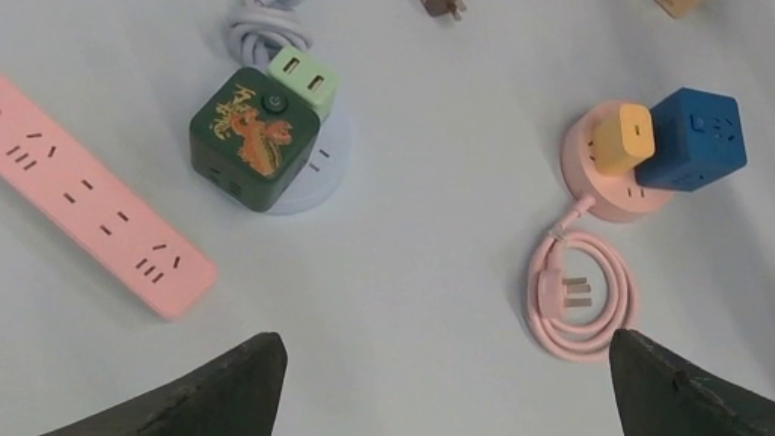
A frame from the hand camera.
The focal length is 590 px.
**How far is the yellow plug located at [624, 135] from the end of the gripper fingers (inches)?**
13.5 inches

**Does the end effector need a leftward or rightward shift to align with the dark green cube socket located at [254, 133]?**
left

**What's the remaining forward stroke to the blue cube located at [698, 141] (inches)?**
10.8 inches

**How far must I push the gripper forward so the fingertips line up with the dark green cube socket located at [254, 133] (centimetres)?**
19.0 centimetres

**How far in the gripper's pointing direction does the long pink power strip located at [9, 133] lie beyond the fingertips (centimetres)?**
20.3 centimetres

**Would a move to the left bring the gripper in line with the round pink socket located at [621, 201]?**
no

